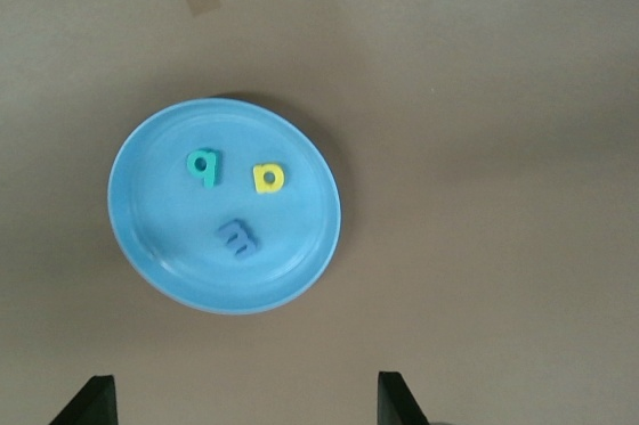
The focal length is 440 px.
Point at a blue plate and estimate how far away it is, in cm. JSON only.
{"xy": [229, 248], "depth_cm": 40.3}
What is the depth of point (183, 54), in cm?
34.4
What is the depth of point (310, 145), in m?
0.34
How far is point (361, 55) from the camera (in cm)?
33.3
